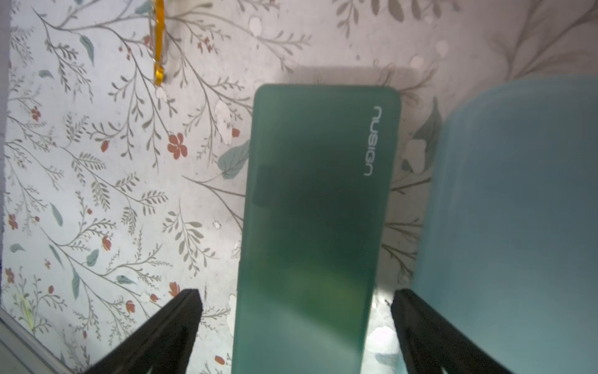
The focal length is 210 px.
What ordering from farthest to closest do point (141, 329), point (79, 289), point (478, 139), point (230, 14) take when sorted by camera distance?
point (79, 289), point (230, 14), point (478, 139), point (141, 329)

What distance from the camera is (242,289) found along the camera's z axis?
12.3 centimetres

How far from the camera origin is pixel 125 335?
189mm

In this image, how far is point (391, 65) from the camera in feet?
0.35

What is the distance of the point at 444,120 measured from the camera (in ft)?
0.33

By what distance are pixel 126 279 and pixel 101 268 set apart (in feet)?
0.11

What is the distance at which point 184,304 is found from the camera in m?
0.09

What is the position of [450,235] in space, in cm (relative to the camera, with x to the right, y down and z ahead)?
(7.7, 2.4, 10.4)

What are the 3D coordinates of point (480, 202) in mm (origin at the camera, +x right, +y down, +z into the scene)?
(88, 8, 99)

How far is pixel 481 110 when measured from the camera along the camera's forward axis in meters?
0.10

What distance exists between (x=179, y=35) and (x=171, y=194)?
0.11 meters

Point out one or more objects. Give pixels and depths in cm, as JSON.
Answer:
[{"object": "blue case", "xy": [517, 210], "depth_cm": 9.5}, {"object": "green case", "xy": [310, 210], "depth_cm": 10.6}]

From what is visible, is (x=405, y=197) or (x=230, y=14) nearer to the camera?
(x=405, y=197)

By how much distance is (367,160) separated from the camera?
0.10 m

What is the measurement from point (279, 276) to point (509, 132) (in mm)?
127

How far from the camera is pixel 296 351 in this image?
0.378ft

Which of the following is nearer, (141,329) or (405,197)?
(141,329)

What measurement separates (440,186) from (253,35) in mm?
134
